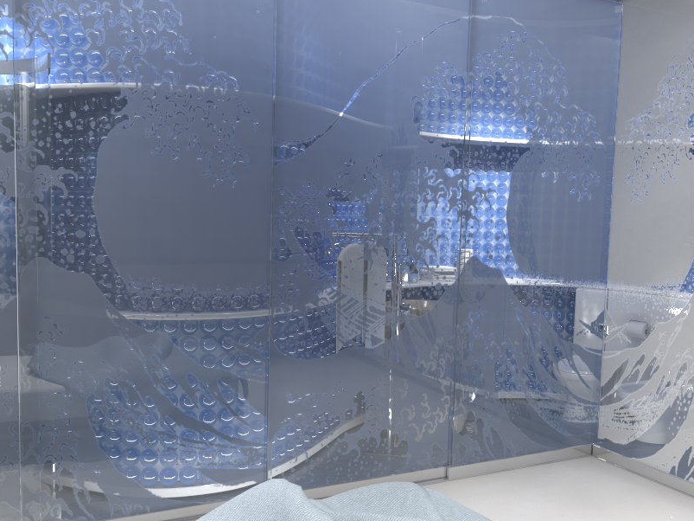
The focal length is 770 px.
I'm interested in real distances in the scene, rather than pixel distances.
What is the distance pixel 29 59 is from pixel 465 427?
275 cm

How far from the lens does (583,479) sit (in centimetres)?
417

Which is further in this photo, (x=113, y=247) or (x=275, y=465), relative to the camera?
(x=275, y=465)

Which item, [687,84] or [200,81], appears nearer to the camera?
[200,81]

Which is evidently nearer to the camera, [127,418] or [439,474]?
[127,418]

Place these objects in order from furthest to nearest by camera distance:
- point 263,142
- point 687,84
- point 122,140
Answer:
point 687,84 > point 263,142 > point 122,140

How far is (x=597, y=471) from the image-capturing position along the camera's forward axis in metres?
4.30

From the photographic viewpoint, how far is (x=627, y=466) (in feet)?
14.2

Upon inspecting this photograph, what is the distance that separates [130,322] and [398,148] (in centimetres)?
154

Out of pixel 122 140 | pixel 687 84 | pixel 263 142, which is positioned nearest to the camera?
pixel 122 140

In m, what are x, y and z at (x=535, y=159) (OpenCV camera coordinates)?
(1.04, -0.56, 4.21)

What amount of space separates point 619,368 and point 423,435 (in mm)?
1258

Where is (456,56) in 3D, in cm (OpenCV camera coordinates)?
(57, -105, 396)

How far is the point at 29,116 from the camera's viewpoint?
10.2 feet

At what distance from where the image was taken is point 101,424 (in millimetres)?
3331

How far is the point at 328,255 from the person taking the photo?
12.2ft

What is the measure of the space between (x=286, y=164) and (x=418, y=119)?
0.76m

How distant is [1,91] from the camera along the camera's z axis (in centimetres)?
309

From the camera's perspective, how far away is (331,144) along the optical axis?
3.69 meters

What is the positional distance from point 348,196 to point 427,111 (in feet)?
2.04

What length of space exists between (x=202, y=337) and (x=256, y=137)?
0.95 meters

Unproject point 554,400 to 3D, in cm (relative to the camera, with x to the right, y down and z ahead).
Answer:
(121, 82, 441)

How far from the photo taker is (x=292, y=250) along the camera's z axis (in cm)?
364
